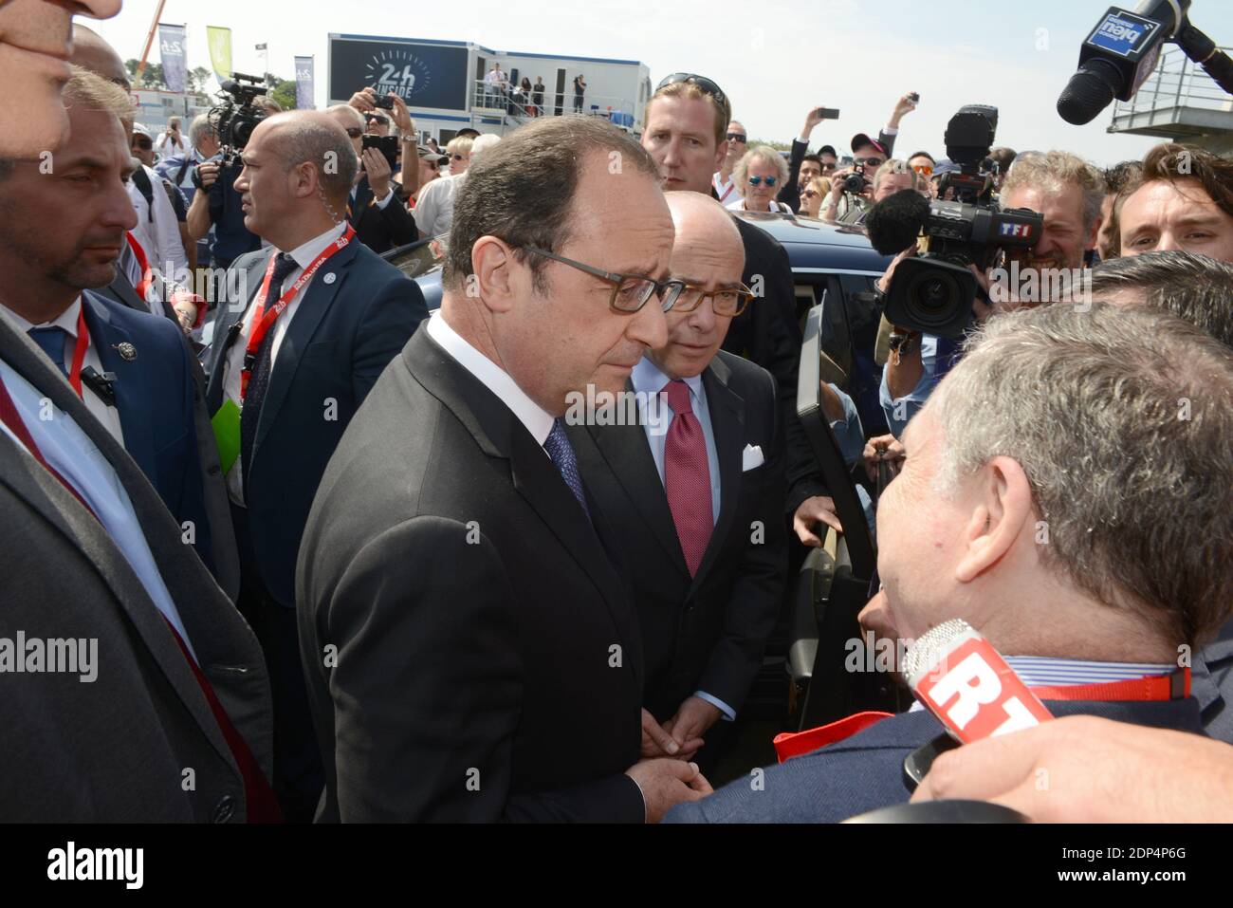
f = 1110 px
[request] Estimate how far from the lens the man in dark suit located at (x=494, y=517) is.
[reply] 1.0 m.
[request] Could you work out the distance between the video camera located at (x=949, y=233) and the man in blue suit located at (x=295, y=387)?
[reply] 1.0 m.
[request] Which sits further from the lens, the video camera located at (x=949, y=233) or the red lanyard located at (x=282, y=304)?
[reply] The red lanyard.
